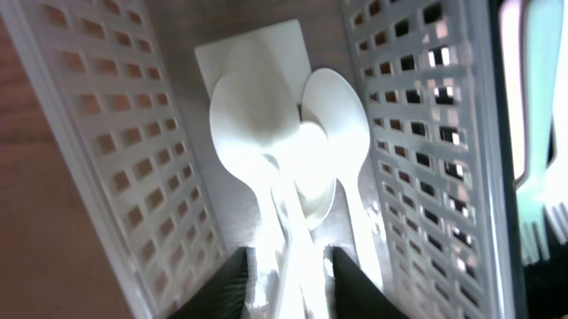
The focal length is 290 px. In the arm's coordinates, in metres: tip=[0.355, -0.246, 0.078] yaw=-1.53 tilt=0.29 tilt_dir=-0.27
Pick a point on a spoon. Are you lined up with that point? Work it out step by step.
Spoon: pixel (330, 101)
Where the gripper would land: (272, 189)
Error right in the picture ≈ 0.034 m
Error up in the picture ≈ 0.054 m
Picture right, in the arm's axes = (cos(yaw), sin(yaw)) = (cos(-1.53), sin(-1.53)) = (0.041, -0.999)
Picture up, in the arm's axes = (-sin(yaw), cos(yaw)) = (0.999, 0.041)
Move = error right × picture right + error up × picture up = 0.034 × (0.041, -0.999) + 0.054 × (0.999, 0.041) = (0.055, -0.032) m
Goal = tip + move = (0.355, -0.246) + (0.055, -0.032) = (0.410, -0.278) m
Distance to move = √(0.055² + (-0.032)²) = 0.064 m
Lined up (within 0.02 m)? 0.064 ≥ 0.02, so no
